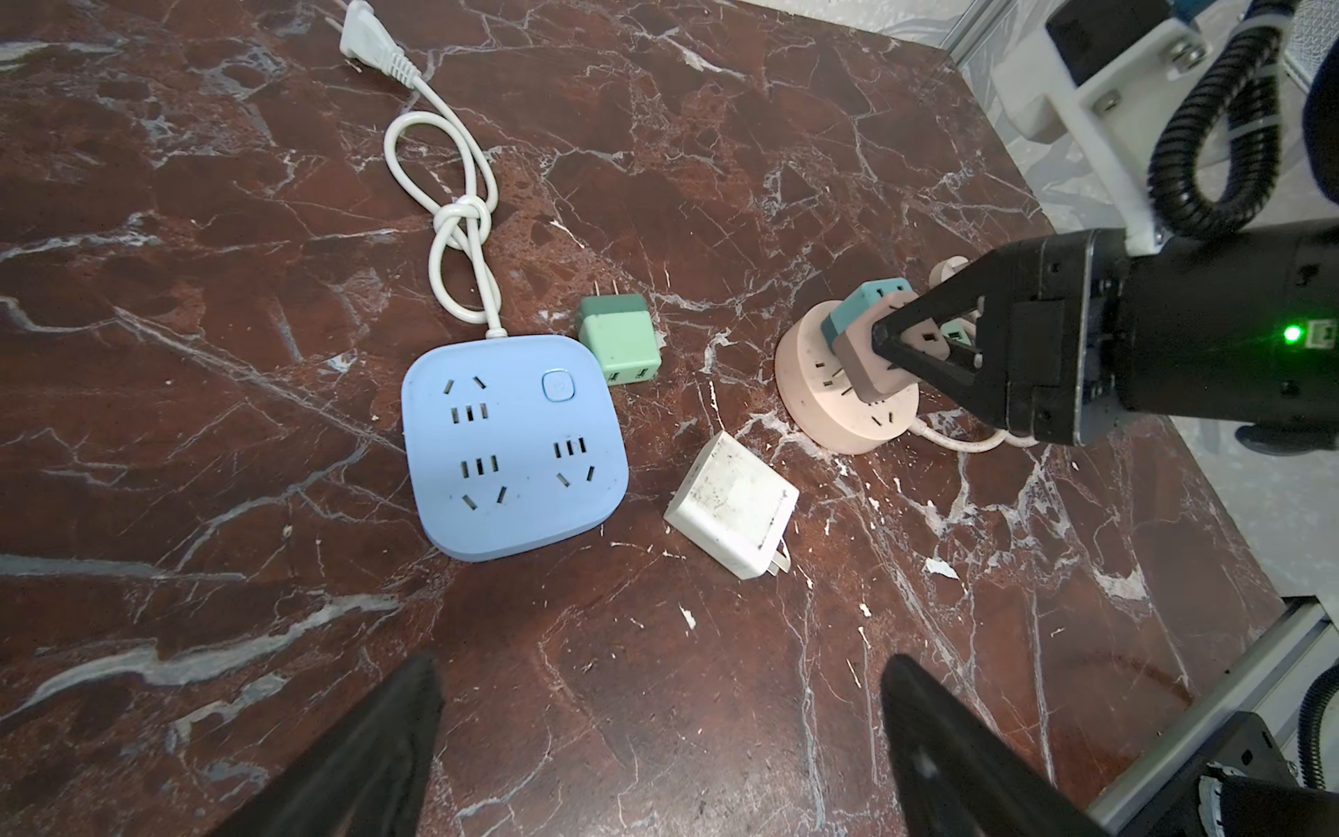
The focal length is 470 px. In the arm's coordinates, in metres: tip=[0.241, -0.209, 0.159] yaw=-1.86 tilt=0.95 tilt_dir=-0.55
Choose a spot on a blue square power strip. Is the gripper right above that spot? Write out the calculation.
Blue square power strip: pixel (508, 448)
Spot straight below the gripper: (550, 670)
Gap right in the image ≈ -0.034 m
Gap up in the image ≈ 0.089 m
Image right, in the arm's axes = (cos(yaw), sin(yaw)) = (cos(-1.86), sin(-1.86)) = (-0.285, -0.958)
Image up, in the arm's axes = (-sin(yaw), cos(yaw)) = (0.958, -0.285)
Move = gap right · image right + gap up · image up = -0.034 · (-0.285, -0.958) + 0.089 · (0.958, -0.285) = (0.095, 0.007) m
New position = tip + move = (0.241, -0.209) + (0.095, 0.007) = (0.336, -0.202) m
Length of the move = √(0.095² + 0.007²) = 0.095 m
Lined up (within 0.02 m)? 0.095 ≥ 0.02, so no
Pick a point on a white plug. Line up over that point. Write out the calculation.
White plug: pixel (731, 508)
Spot straight below the gripper: (550, 670)
Gap right in the image ≈ 0.082 m
Gap up in the image ≈ 0.071 m
Image right, in the arm's axes = (cos(yaw), sin(yaw)) = (cos(-1.86), sin(-1.86)) = (-0.285, -0.958)
Image up, in the arm's axes = (-sin(yaw), cos(yaw)) = (0.958, -0.285)
Move = gap right · image right + gap up · image up = 0.082 · (-0.285, -0.958) + 0.071 · (0.958, -0.285) = (0.045, -0.099) m
New position = tip + move = (0.241, -0.209) + (0.045, -0.099) = (0.286, -0.308) m
Length of the move = √(0.045² + (-0.099)²) = 0.109 m
Lined up already (within 0.02 m)? 0.109 ≥ 0.02, so no
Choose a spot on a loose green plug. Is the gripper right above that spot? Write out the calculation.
Loose green plug: pixel (623, 340)
Spot straight below the gripper: (550, 670)
Gap right in the image ≈ 0.021 m
Gap up in the image ≈ 0.158 m
Image right, in the arm's axes = (cos(yaw), sin(yaw)) = (cos(-1.86), sin(-1.86)) = (-0.285, -0.958)
Image up, in the arm's axes = (-sin(yaw), cos(yaw)) = (0.958, -0.285)
Move = gap right · image right + gap up · image up = 0.021 · (-0.285, -0.958) + 0.158 · (0.958, -0.285) = (0.145, -0.065) m
New position = tip + move = (0.241, -0.209) + (0.145, -0.065) = (0.386, -0.274) m
Length of the move = √(0.145² + (-0.065)²) = 0.159 m
Lined up (within 0.02 m)? 0.159 ≥ 0.02, so no
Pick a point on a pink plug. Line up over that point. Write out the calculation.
Pink plug: pixel (858, 363)
Spot straight below the gripper: (550, 670)
Gap right in the image ≈ 0.144 m
Gap up in the image ≈ 0.143 m
Image right, in the arm's axes = (cos(yaw), sin(yaw)) = (cos(-1.86), sin(-1.86)) = (-0.285, -0.958)
Image up, in the arm's axes = (-sin(yaw), cos(yaw)) = (0.958, -0.285)
Move = gap right · image right + gap up · image up = 0.144 · (-0.285, -0.958) + 0.143 · (0.958, -0.285) = (0.096, -0.179) m
New position = tip + move = (0.241, -0.209) + (0.096, -0.179) = (0.337, -0.388) m
Length of the move = √(0.096² + (-0.179)²) = 0.203 m
Lined up already (within 0.02 m)? 0.203 ≥ 0.02, so no
